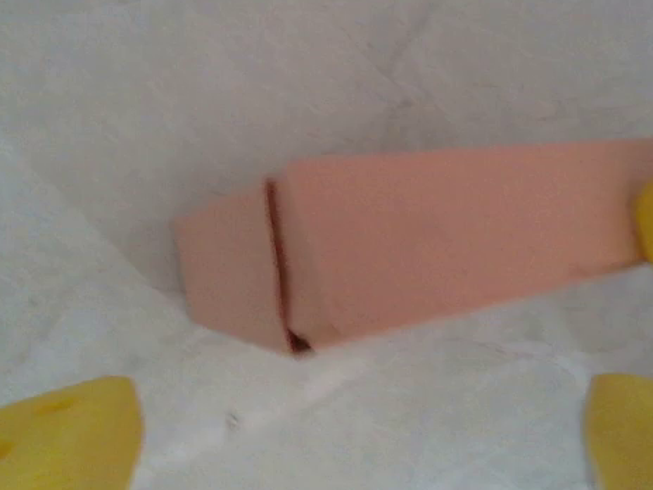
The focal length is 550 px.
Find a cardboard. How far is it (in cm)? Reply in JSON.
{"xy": [348, 247], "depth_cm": 12.5}
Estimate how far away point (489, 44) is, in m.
0.287
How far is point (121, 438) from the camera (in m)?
0.088
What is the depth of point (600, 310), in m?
0.338
